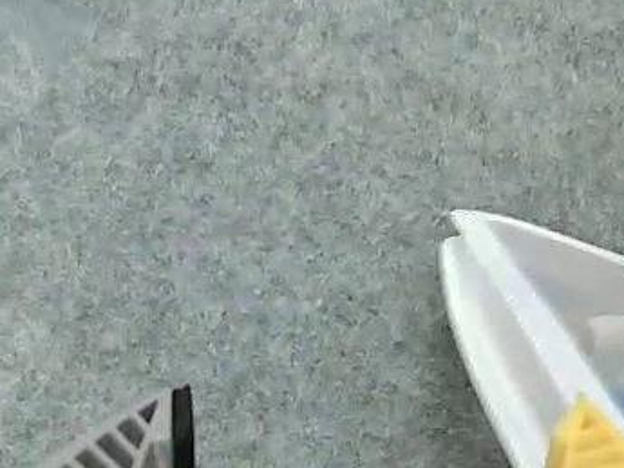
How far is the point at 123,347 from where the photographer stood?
0.250 meters

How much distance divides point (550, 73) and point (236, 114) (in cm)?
10.8

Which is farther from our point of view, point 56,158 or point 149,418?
point 56,158

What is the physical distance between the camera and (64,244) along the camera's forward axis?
0.249 metres

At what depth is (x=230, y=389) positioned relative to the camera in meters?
0.256

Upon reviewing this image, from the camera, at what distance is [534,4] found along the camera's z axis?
29.1 cm

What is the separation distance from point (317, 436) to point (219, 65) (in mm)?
123

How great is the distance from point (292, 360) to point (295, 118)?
0.078 metres

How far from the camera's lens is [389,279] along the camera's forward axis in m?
0.271

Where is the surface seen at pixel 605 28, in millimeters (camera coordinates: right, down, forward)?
(98, -69, 297)

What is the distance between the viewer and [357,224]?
0.270m

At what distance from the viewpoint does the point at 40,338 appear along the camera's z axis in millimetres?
244

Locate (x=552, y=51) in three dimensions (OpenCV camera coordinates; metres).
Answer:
(0.080, -0.061, 0.291)

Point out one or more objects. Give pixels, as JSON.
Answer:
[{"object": "pouch", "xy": [518, 324]}]

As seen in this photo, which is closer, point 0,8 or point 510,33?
point 0,8

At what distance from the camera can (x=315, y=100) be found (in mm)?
271

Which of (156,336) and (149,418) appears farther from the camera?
(156,336)

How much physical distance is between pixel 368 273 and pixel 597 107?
0.098 meters
